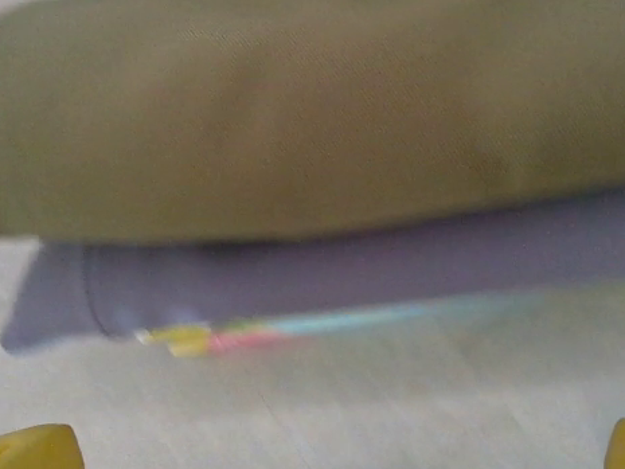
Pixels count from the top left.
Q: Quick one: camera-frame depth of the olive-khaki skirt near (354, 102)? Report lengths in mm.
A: 92
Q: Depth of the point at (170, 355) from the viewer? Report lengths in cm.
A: 17.2
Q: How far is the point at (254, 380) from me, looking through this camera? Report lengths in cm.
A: 16.1
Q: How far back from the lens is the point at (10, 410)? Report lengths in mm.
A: 176
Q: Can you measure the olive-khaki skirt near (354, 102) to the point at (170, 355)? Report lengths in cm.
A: 11.4
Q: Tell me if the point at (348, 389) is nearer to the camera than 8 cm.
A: No.
